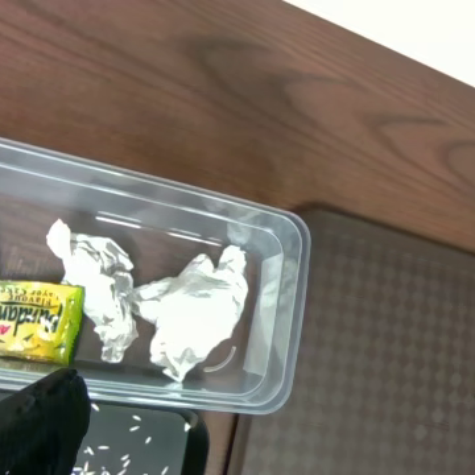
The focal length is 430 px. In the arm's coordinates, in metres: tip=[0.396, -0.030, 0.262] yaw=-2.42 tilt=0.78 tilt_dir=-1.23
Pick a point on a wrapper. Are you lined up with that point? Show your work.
Wrapper: at (21, 318)
Going straight down, the gripper lands at: (167, 359)
Gap right in the picture ≈ -0.102 m
Gap up in the picture ≈ 0.027 m
Picture right, in the arm's axes = (cos(yaw), sin(yaw)) = (cos(-2.42), sin(-2.42)) = (-0.751, -0.661)
Picture up, in the arm's axes = (-sin(yaw), cos(yaw)) = (0.661, -0.751)
Move = gap right * picture right + gap up * picture up = -0.102 * (-0.751, -0.661) + 0.027 * (0.661, -0.751) = (0.094, 0.047) m
Goal = tip + move = (0.396, -0.030) + (0.094, 0.047) = (0.490, 0.017) m
Distance to move = sqrt(0.094^2 + 0.047^2) = 0.105 m
Lined up (within 0.02 m)? 0.105 >= 0.02, so no
